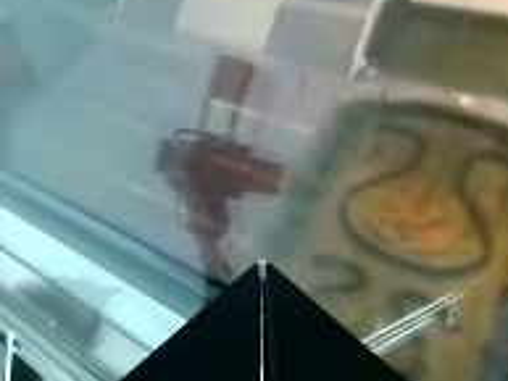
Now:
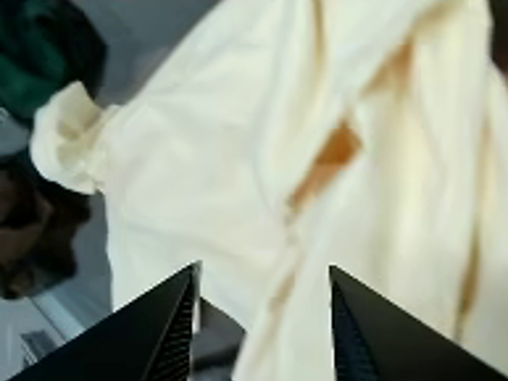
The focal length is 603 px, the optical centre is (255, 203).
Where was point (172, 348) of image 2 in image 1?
on the gripper
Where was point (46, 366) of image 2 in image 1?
on the gripper
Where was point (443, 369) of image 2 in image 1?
on the gripper
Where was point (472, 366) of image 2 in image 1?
on the gripper
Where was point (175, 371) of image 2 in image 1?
on the gripper
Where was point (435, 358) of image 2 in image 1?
on the gripper
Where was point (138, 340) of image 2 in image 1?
on the gripper
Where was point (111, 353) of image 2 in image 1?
on the gripper
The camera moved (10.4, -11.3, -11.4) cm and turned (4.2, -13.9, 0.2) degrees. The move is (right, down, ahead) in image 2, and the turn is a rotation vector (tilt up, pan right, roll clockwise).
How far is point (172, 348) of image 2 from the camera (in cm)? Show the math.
Same point in image 1: it moves with the camera, so can't triangulate
Estimated depth ~ 16.4 cm
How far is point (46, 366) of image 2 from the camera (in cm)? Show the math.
Same point in image 1: it moves with the camera, so can't triangulate
Estimated depth ~ 12.8 cm
